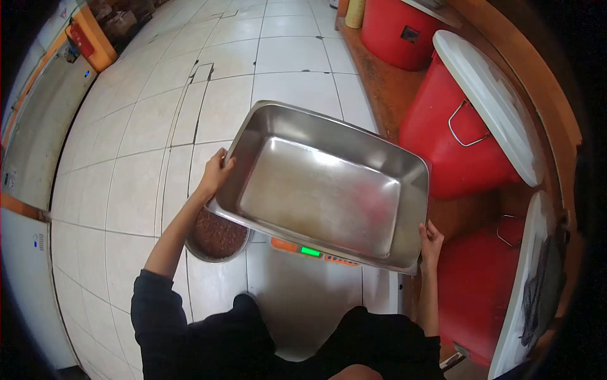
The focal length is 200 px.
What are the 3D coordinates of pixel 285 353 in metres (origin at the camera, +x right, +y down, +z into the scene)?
(-0.023, 0.528, 0.456)

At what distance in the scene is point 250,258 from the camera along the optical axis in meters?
0.62

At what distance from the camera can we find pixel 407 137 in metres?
0.58

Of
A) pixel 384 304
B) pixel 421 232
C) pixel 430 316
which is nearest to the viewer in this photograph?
pixel 430 316

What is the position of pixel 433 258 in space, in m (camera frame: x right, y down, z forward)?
(0.316, 0.156, 0.330)

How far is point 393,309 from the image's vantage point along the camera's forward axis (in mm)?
549

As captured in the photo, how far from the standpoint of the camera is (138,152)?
721 mm

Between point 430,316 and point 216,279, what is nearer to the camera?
point 430,316

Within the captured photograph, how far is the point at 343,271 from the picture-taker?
59.7cm

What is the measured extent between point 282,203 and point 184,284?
0.49 metres

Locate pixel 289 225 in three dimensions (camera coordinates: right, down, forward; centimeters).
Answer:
(-1.0, 10.2, 54.8)

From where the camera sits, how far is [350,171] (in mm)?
600

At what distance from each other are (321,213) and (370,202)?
16.6 centimetres

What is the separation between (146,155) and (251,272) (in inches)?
28.18

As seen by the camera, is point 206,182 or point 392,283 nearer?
point 206,182

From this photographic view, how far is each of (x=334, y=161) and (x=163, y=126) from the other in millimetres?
808

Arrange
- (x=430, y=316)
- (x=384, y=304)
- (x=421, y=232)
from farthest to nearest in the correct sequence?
(x=384, y=304), (x=421, y=232), (x=430, y=316)

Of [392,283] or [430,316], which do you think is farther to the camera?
[392,283]

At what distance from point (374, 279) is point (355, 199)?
30.7 centimetres

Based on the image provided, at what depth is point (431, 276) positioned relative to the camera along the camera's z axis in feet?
1.04

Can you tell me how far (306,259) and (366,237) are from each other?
0.652ft

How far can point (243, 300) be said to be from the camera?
54.5cm

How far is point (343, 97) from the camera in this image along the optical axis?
0.82m
